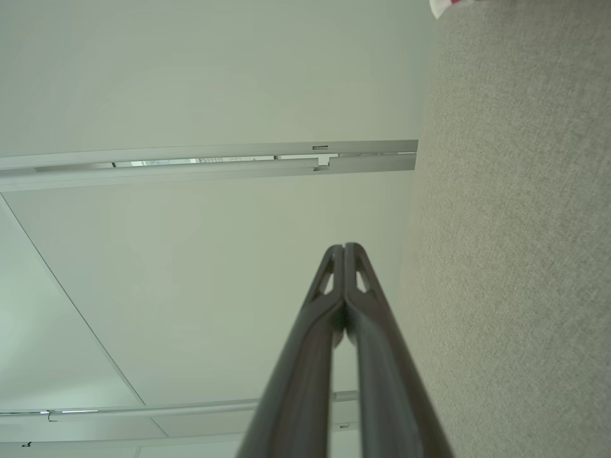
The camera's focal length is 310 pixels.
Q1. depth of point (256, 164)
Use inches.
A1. Approximately 28.7 in.

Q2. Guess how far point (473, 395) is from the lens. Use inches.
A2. It's roughly 9.5 in from the lens.

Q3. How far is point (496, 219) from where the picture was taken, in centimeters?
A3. That's 20.2 cm.

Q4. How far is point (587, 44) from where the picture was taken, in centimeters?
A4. 12.5 cm, roughly.

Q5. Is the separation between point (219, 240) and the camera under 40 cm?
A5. nope

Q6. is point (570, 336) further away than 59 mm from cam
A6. yep

